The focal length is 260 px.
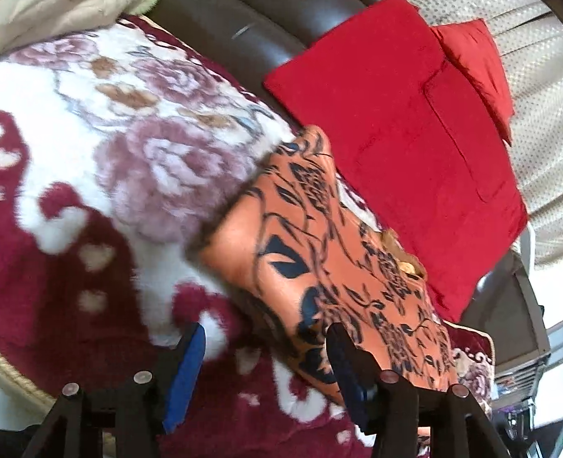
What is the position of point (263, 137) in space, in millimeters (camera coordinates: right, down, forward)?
(-21, -112, 297)

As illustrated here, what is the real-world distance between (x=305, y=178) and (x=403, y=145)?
0.432 meters

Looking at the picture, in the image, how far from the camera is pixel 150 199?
156 mm

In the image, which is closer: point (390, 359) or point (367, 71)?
point (390, 359)

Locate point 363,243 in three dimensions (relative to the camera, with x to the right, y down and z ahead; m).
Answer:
(0.082, 0.013, 0.250)

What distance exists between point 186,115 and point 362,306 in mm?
242

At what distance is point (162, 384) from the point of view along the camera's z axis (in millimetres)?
65

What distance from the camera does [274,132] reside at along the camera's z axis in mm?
325

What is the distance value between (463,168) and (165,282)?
28.99 inches

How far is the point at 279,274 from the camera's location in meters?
0.123

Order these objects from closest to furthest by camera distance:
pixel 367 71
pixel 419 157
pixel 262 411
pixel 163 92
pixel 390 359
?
1. pixel 262 411
2. pixel 390 359
3. pixel 163 92
4. pixel 367 71
5. pixel 419 157

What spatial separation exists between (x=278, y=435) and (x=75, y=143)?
25.5cm

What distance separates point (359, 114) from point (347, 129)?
47mm

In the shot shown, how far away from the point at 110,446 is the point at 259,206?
14.6cm

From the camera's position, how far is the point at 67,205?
11.4cm

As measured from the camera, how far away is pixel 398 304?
0.245 m

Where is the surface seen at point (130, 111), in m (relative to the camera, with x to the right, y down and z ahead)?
(-0.132, -0.112, 0.186)

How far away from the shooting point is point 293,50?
423 mm

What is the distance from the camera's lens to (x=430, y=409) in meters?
0.057

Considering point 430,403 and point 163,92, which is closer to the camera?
point 430,403

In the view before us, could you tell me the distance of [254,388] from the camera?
0.462 feet

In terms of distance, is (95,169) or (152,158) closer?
(95,169)

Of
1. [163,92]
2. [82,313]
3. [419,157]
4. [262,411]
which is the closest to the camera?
[82,313]
